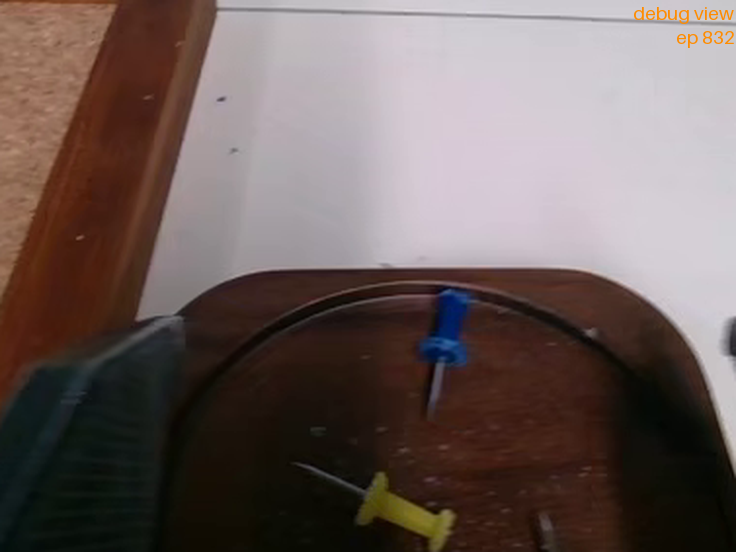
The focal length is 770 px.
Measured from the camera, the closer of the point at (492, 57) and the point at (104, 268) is the point at (104, 268).
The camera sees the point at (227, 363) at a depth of 0.140 metres.
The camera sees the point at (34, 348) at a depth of 0.134 metres.
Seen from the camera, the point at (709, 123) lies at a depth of 0.204 metres.
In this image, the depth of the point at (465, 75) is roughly 0.211 metres.
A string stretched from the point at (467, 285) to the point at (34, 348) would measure 0.083 metres.
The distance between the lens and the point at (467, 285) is 0.156 metres.
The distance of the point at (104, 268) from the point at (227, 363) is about 0.032 metres.
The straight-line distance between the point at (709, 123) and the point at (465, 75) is 0.064 metres.
